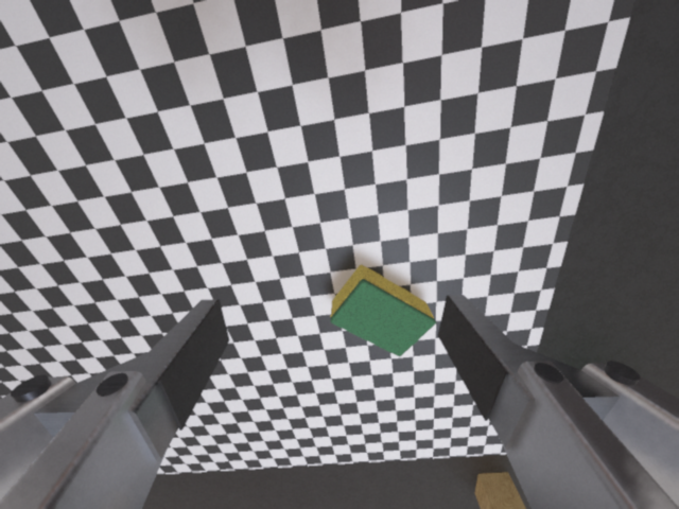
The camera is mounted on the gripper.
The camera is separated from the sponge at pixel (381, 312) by 22.1 cm.
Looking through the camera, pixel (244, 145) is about 19.2 cm away.
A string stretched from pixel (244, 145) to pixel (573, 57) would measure 24.3 cm.
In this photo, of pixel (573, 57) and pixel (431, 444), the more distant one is pixel (431, 444).
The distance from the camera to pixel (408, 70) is 16.9 cm.
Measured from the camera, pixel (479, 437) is 36.6 cm away.
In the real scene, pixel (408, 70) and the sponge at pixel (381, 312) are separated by 19.1 cm, point to point.
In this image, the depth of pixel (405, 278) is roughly 24.4 cm.
